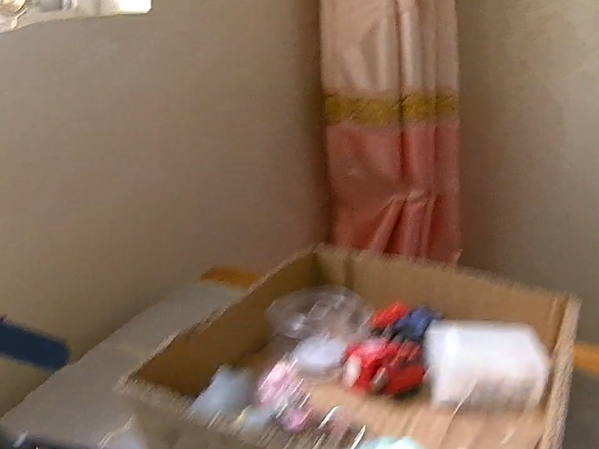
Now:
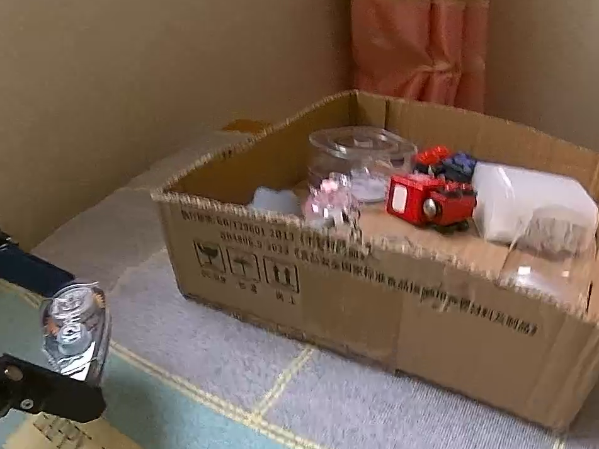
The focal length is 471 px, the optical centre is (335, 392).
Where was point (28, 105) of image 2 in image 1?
[17, 254]
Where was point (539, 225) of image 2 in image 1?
[484, 388]
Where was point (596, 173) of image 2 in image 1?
[551, 314]
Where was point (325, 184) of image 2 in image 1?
[275, 370]
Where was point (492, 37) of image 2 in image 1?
[466, 154]
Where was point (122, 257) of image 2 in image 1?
[103, 419]
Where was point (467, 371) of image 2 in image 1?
out of view
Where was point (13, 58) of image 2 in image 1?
[1, 207]
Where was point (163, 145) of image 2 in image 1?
[147, 291]
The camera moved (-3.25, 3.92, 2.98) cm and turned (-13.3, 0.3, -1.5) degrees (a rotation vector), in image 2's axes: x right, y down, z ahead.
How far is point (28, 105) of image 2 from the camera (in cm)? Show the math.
Match in image 1: (17, 254)
Lens distortion: too large to triangulate
Estimated depth ≈ 31.9 cm
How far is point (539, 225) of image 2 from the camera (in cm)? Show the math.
Match in image 1: (484, 388)
Lens distortion: too large to triangulate
Estimated depth ≈ 28.6 cm
